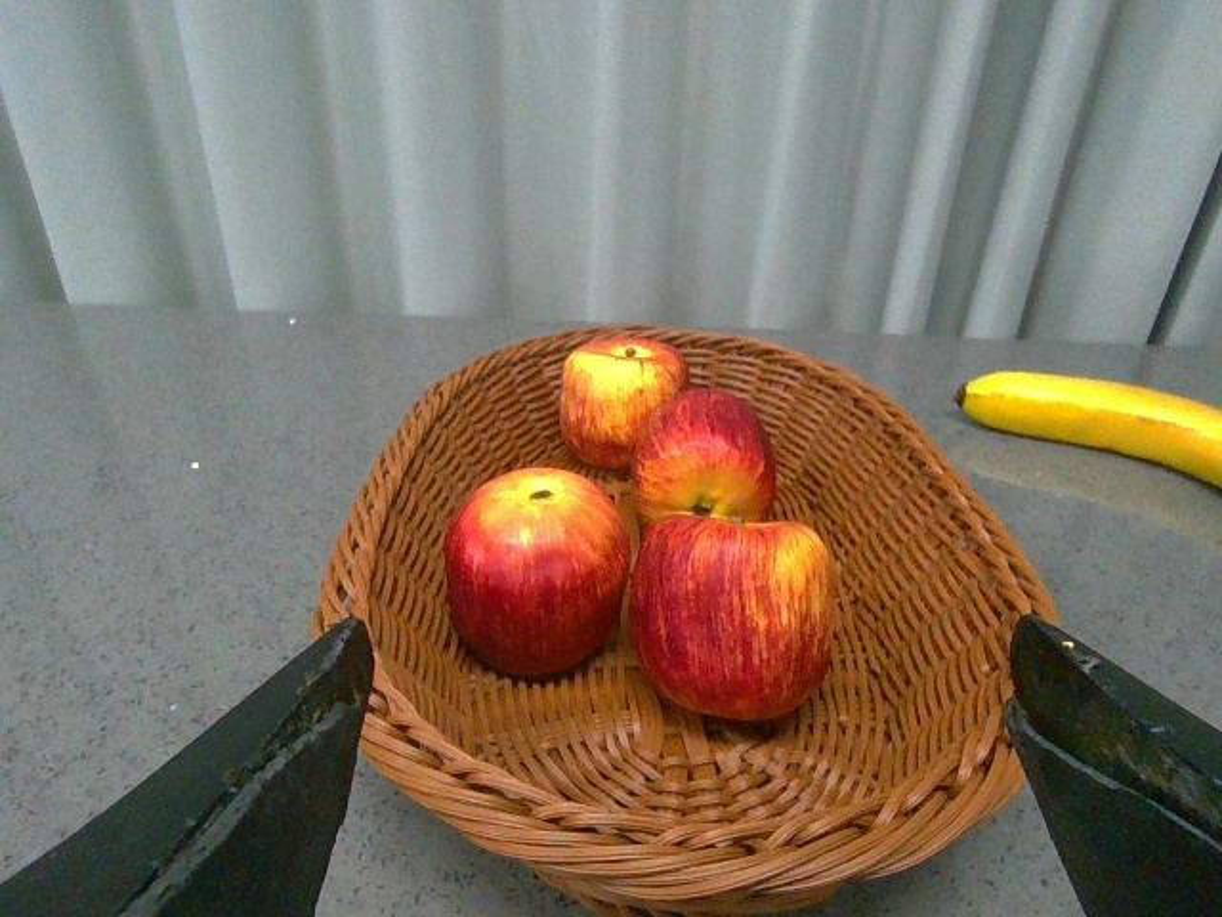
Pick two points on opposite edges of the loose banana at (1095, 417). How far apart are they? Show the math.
Real size ≈ 4.2 cm
Edges: (1088, 445), (1105, 380)
Size in pixels = √((1105 − 1088)² + (445 − 380)²) = 67 px
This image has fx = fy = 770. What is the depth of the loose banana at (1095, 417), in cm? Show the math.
Distance = focal length × real size / size in pixels = 770 × 4.2 / 67 = 48.3 cm
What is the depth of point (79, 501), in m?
0.399
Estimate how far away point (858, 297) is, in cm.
68.0
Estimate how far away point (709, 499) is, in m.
0.328
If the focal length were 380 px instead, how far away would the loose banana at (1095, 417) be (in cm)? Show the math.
Distance = focal length × real size / size in pixels = 380 × 4.2 / 67 = 23.8 cm
